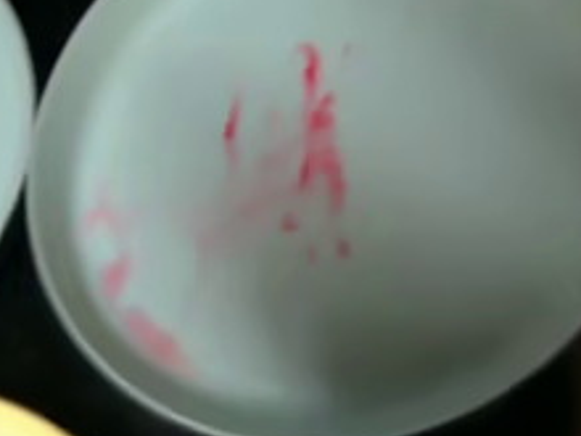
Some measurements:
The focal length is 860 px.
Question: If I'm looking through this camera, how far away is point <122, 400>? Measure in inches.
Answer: About 10.5 inches

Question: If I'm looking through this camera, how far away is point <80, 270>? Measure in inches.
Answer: About 10.8 inches

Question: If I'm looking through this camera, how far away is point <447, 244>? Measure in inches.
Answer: About 10.4 inches

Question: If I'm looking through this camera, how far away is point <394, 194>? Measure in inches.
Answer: About 10.7 inches

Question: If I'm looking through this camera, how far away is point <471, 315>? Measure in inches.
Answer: About 10.0 inches

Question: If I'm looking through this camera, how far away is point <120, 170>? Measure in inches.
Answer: About 11.3 inches

